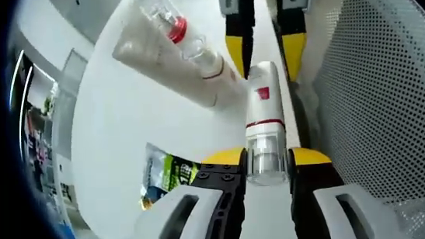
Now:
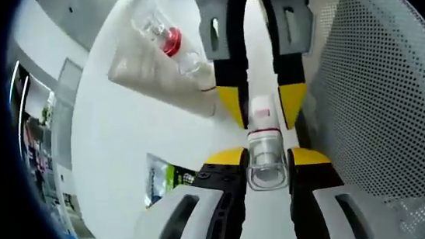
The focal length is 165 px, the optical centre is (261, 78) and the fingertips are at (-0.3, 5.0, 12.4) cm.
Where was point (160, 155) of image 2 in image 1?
[159, 145]
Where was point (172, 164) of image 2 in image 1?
[170, 154]
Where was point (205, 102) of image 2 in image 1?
[206, 91]
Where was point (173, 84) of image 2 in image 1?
[176, 68]
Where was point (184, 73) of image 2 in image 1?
[187, 58]
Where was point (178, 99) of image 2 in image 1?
[180, 85]
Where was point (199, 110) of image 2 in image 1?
[200, 99]
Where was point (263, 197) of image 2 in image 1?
[263, 196]
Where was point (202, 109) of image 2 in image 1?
[203, 97]
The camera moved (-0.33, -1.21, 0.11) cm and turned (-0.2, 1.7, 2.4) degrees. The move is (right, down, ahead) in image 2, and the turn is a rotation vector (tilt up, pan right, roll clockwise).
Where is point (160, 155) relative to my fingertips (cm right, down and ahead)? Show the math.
Match in image 1: (159, 145)
Lens distortion: too large to triangulate
Depth by eye ~ 23.9 cm
Right of the camera ~ -18.7 cm
Down from the camera ~ 14.4 cm
Offset = (right, down, depth) - fingertips = (-18.7, 14.4, 23.9) - (-0.3, 5.0, 12.4) = (-18.4, 9.4, 11.5) cm
Between the fingers? no
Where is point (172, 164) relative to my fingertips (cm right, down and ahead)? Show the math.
Match in image 1: (170, 154)
Lens distortion: too large to triangulate
Depth by eye ~ 22.8 cm
Right of the camera ~ -15.5 cm
Down from the camera ~ 15.0 cm
Offset = (right, down, depth) - fingertips = (-15.5, 15.0, 22.8) - (-0.3, 5.0, 12.4) = (-15.2, 10.0, 10.4) cm
Between the fingers? no
